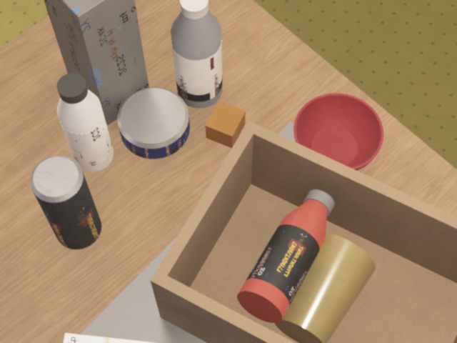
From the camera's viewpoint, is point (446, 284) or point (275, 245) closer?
point (275, 245)

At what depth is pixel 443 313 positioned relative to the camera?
845 mm

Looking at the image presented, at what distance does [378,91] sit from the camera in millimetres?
2047

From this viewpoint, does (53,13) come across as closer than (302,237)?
No

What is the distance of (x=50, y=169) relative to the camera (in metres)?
0.781

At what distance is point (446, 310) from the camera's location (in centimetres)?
84.7

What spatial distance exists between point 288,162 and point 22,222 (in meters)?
0.317

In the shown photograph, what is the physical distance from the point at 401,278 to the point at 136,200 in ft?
1.031

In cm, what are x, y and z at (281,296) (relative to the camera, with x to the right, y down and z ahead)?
(5.0, 11.7, 73.2)

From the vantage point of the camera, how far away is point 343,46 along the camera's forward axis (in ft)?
6.933

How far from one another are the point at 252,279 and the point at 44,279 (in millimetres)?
262

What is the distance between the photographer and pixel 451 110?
2.020m

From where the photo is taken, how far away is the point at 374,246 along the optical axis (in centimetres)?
88.1

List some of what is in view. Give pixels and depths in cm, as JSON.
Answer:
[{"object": "bottle", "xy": [197, 54], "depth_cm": 87.1}, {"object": "can", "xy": [153, 123], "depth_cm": 92.1}]

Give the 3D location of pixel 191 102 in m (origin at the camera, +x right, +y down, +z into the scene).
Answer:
(-0.045, -0.085, 0.962)

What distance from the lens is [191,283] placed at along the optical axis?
2.806ft

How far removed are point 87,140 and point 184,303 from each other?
0.755ft

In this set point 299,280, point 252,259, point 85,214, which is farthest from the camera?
point 252,259
